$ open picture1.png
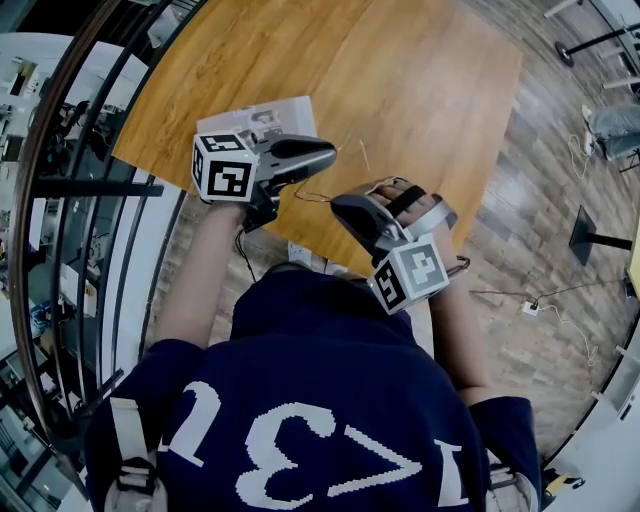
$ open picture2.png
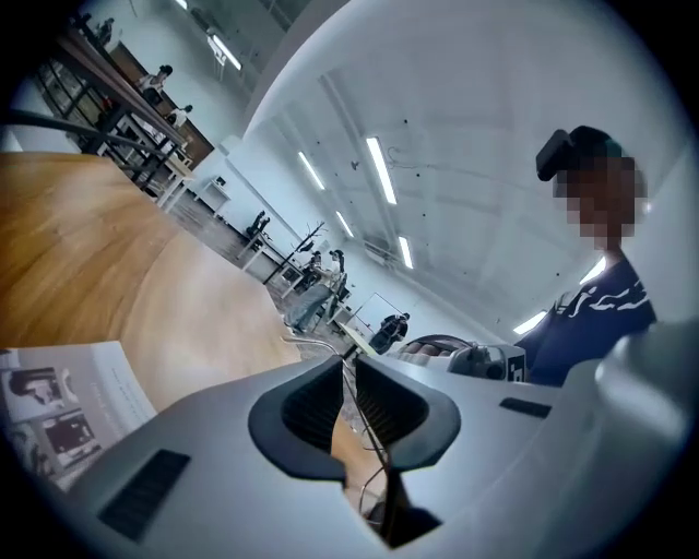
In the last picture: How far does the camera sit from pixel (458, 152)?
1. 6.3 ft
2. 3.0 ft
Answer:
1. 6.3 ft
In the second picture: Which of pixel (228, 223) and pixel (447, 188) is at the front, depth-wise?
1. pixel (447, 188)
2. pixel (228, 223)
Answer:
1. pixel (447, 188)
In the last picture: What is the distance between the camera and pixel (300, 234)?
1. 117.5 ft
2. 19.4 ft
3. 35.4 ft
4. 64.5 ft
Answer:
2. 19.4 ft
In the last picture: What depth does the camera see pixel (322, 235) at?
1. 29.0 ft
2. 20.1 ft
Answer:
2. 20.1 ft
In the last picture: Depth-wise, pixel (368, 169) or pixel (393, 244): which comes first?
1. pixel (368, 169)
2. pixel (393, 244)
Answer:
1. pixel (368, 169)
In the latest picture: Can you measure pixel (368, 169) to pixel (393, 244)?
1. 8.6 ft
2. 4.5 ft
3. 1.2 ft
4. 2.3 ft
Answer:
1. 8.6 ft
